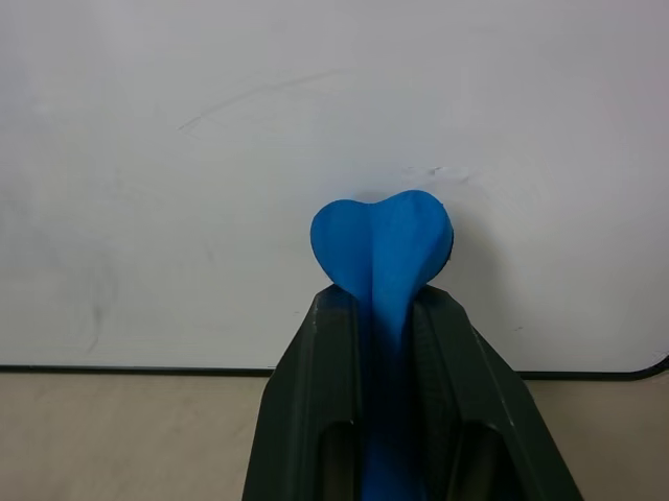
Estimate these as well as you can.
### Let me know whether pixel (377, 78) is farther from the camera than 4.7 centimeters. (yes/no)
yes

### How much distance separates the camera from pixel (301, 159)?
It's roughly 10.4 centimeters from the lens.

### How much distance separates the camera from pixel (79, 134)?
It's 10.3 centimeters away.

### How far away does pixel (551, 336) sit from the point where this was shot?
About 11.8 centimeters from the camera.

